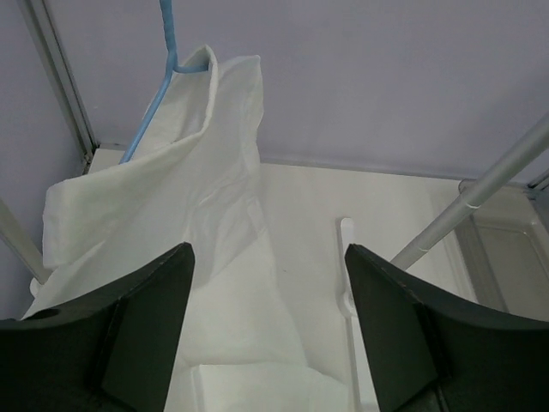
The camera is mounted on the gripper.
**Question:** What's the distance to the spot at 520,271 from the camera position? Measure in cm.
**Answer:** 76.2 cm

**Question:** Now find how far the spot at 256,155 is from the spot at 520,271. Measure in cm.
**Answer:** 70.9 cm

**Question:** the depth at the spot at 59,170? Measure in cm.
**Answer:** 64.1 cm

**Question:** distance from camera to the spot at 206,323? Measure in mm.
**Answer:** 507 mm

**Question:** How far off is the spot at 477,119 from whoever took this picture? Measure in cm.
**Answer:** 75.1 cm

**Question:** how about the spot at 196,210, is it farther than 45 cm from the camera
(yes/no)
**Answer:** no

